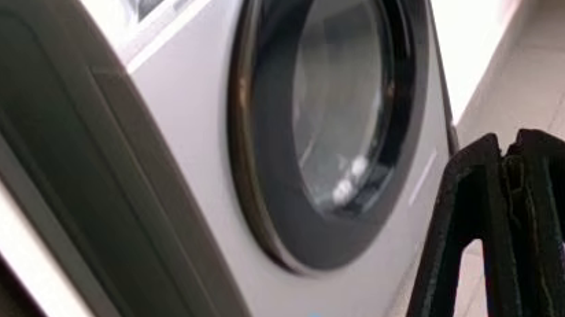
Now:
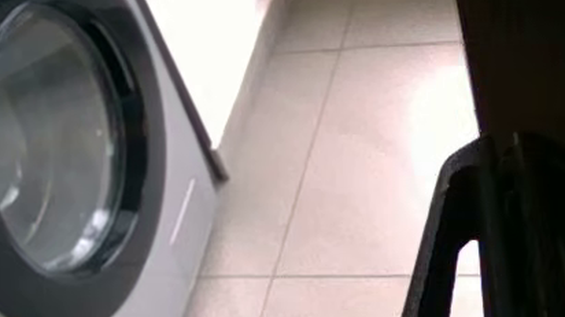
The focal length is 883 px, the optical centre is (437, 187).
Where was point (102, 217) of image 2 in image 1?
[361, 166]
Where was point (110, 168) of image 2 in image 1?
[376, 122]
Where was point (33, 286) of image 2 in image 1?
[303, 216]
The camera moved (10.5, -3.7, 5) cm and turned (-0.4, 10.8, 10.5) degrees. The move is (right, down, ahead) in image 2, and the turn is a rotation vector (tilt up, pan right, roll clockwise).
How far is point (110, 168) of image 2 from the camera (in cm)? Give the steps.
Match in image 1: (376, 122)
Lens distortion: small
With the camera's turn undone = (376, 122) rotated by (0.4, -10.8, -10.5) degrees = (193, 142)
Disparity in x = 193 - 110 = 83 px
Pixels from centre = 193 - 437 = -244 px
Depth = (focal length * move right - pixels from centre * move ahead) / disparity = (883 * 10.5 - (-244) * 5) / 83 = (9271.5 - (-1220)) / 83 = 10491.5 / 83 = 126.4 cm
